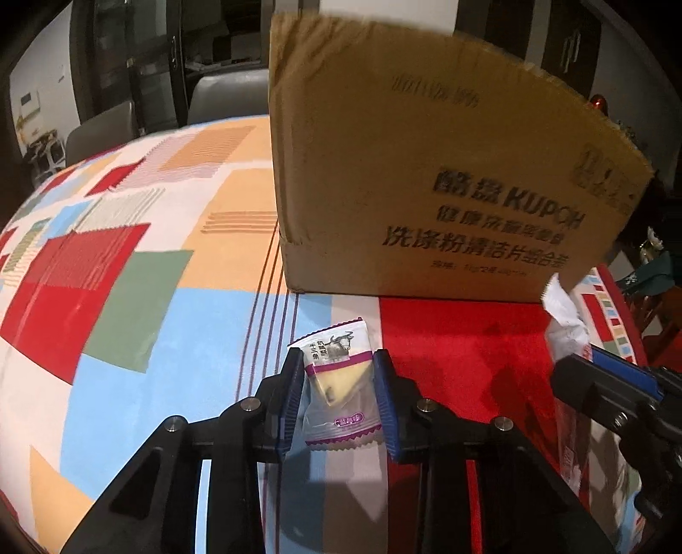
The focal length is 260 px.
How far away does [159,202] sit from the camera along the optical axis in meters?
0.234

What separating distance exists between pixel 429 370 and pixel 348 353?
0.052 metres

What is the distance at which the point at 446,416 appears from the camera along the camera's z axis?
71 millimetres

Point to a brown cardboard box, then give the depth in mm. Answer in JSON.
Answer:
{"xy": [426, 179], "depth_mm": 96}

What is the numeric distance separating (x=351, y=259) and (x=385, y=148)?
0.211 feet

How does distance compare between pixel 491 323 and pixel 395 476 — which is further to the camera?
pixel 491 323

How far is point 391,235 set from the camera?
12.3 cm

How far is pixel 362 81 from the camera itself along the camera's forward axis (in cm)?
6.6

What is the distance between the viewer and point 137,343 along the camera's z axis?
0.134 meters

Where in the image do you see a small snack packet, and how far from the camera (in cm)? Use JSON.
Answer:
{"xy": [338, 383], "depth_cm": 11.6}

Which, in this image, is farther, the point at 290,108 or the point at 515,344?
the point at 515,344

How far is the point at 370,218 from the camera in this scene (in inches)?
4.54

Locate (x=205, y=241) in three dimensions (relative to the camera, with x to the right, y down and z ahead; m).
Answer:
(-0.110, -0.040, 0.195)

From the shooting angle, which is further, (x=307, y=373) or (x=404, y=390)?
(x=307, y=373)

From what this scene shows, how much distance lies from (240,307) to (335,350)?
71 mm

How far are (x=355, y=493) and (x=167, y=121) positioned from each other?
1791 mm

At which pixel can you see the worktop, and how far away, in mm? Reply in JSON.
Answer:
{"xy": [141, 272], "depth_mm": 170}

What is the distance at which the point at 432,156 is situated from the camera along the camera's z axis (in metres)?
0.087

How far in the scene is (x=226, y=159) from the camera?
29.5 cm

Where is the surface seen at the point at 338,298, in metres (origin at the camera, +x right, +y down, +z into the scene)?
(0.000, 0.005, 0.167)
